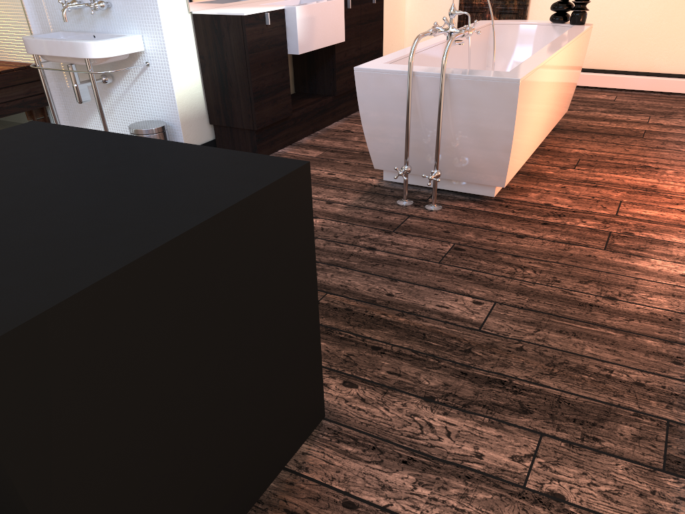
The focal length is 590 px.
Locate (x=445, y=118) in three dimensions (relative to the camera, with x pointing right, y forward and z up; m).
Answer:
(0.50, 2.84, 0.78)

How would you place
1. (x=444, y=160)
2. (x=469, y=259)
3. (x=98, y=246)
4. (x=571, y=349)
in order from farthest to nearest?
(x=444, y=160) > (x=469, y=259) > (x=571, y=349) > (x=98, y=246)

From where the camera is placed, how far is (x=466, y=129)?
9.30ft

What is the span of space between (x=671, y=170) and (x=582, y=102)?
1716 mm

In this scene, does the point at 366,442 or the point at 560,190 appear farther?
the point at 560,190

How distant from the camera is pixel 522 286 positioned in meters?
2.33

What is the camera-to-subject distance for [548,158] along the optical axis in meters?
3.68

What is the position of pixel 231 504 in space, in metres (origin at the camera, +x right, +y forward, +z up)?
(-0.26, 1.36, -0.51)

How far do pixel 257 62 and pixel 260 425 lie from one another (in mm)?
2678

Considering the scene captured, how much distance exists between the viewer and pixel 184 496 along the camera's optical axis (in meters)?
1.18

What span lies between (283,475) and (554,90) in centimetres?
283

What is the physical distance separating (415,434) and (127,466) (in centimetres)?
87

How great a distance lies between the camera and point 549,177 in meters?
3.40

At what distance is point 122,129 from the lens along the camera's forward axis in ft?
12.5

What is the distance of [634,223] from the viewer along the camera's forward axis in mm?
2819

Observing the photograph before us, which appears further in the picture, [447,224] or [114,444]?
[447,224]

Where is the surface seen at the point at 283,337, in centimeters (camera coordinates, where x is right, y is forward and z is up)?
(-14, 136, -13)

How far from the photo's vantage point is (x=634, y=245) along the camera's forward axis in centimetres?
261

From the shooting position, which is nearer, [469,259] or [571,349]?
[571,349]

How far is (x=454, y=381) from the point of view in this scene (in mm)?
1841

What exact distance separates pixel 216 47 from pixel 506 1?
330cm

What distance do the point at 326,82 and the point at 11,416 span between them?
4.01m

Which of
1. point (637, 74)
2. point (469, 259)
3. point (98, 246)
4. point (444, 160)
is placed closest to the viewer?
point (98, 246)
